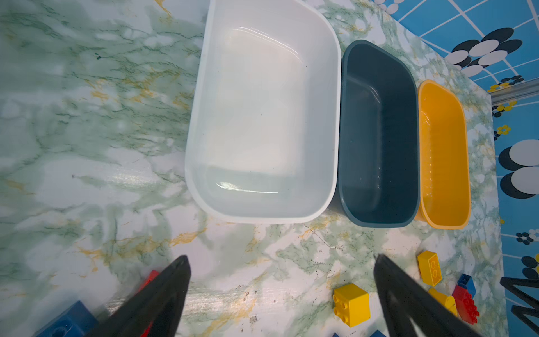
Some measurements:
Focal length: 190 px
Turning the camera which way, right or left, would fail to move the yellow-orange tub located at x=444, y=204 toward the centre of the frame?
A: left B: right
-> A
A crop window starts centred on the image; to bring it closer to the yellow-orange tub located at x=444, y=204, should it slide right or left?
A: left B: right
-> B
